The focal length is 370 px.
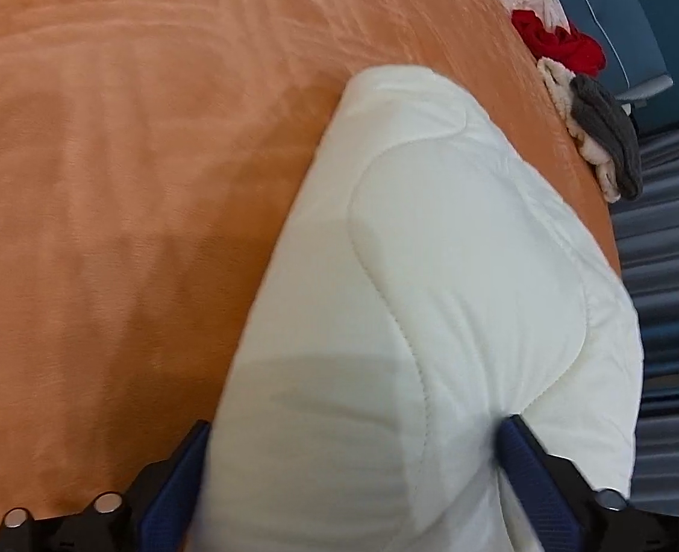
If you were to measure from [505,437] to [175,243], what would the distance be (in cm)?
12.9

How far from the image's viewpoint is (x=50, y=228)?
0.10 m

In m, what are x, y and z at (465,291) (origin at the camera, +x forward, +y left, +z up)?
(0.115, -0.040, -0.005)

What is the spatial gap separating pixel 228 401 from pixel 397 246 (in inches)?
2.70

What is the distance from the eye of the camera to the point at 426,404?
0.320 ft

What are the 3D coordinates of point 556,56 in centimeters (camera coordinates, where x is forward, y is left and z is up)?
(95.3, -71.3, 77.8)

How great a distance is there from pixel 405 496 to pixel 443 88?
193mm

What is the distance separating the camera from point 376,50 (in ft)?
0.85

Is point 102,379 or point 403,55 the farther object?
point 403,55

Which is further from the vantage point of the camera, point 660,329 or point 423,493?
point 660,329

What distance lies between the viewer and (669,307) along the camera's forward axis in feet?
3.71

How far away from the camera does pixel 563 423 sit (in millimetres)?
118

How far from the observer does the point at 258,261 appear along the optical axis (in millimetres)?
148

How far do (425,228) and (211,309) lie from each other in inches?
3.14

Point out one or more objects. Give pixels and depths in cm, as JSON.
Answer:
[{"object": "orange bed cover", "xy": [85, 159], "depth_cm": 10.7}, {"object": "red cloth", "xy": [554, 43], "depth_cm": 93.7}, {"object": "cream quilted garment", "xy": [446, 250], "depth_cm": 11.9}]

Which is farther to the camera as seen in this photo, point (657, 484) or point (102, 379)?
point (657, 484)

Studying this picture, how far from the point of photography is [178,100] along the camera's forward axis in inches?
5.47

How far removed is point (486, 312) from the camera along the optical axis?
11.6cm
